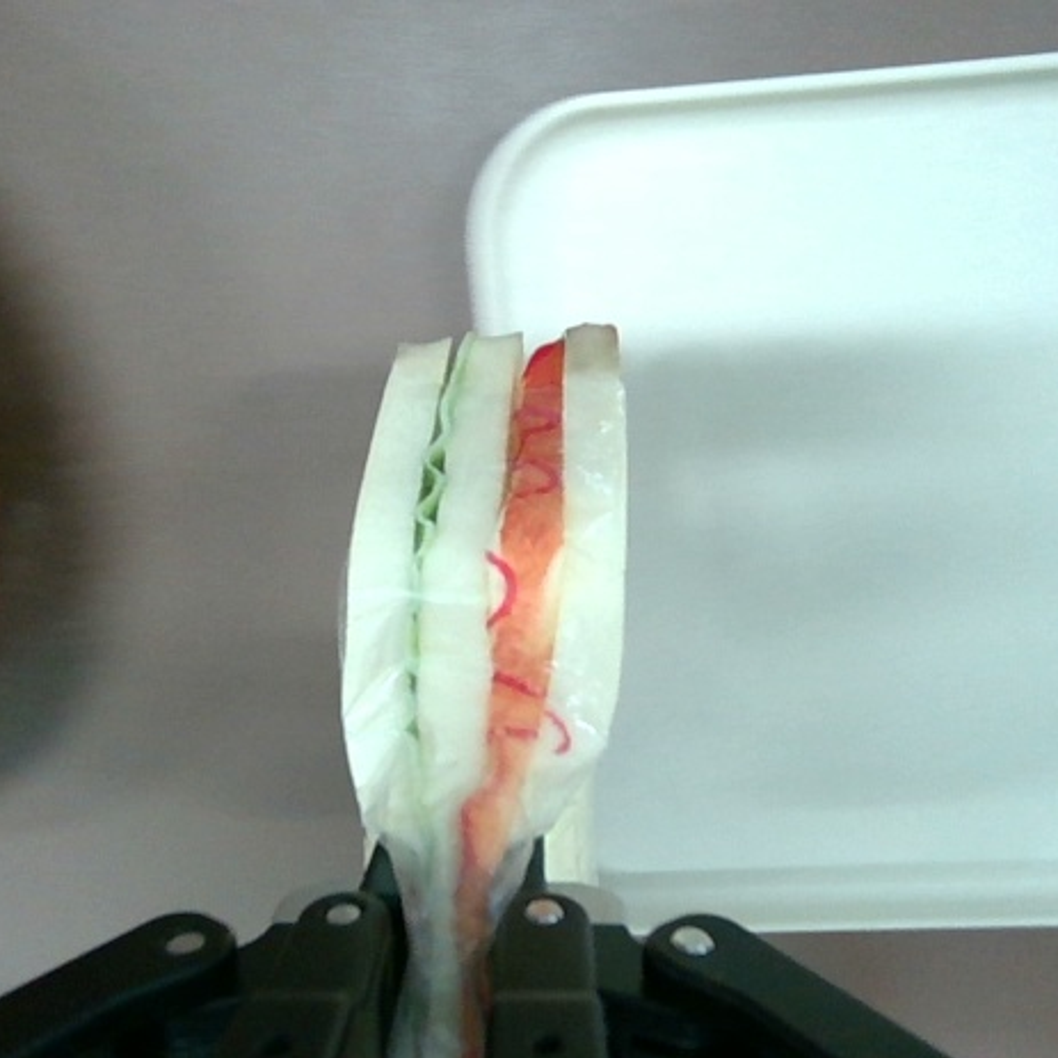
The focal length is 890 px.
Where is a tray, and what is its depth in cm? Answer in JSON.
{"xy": [933, 309], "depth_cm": 24.1}
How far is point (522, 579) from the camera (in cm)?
12.7
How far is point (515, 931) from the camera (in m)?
0.11
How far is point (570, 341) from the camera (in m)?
0.15
